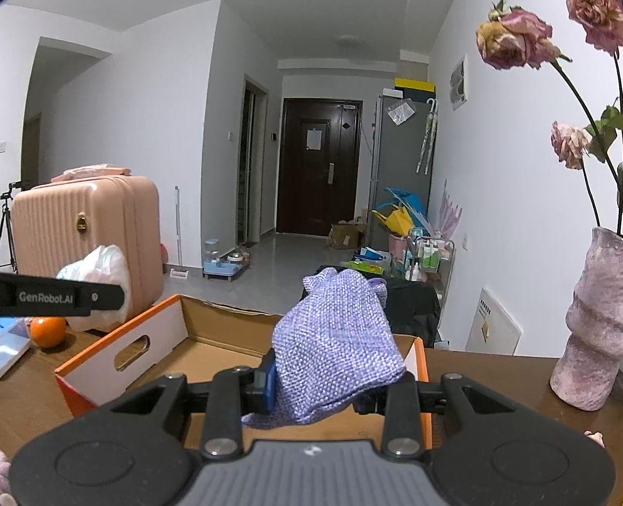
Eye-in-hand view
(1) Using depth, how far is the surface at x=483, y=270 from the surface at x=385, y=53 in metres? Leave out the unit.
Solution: 3.45
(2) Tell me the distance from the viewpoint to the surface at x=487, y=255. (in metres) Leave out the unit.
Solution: 1.25
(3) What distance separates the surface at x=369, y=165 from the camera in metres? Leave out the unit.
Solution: 4.45
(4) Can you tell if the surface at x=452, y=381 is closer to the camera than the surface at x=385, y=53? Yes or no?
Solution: Yes
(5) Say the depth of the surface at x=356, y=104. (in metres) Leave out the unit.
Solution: 4.23
